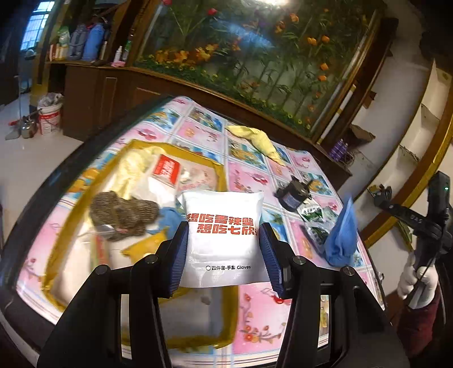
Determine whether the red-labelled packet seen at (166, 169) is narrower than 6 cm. Yes.
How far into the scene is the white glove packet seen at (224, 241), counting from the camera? 11.3 cm.
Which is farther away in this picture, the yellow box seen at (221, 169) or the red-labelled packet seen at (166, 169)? The yellow box.
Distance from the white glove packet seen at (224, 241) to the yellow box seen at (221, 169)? 22.6 cm.
